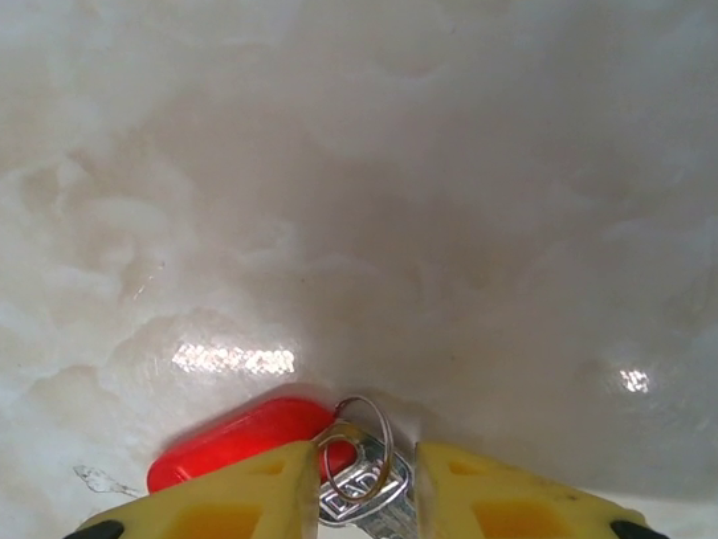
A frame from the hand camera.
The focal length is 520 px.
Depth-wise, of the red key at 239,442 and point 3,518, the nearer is the red key at 239,442.
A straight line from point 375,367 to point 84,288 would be 5.9 cm long.
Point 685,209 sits 7.4 cm from the camera.
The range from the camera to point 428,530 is 7.8 cm.
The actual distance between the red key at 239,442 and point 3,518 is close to 7.8 cm.
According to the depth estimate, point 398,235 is 8.5 cm from the camera.
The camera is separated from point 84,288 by 10.2 cm.
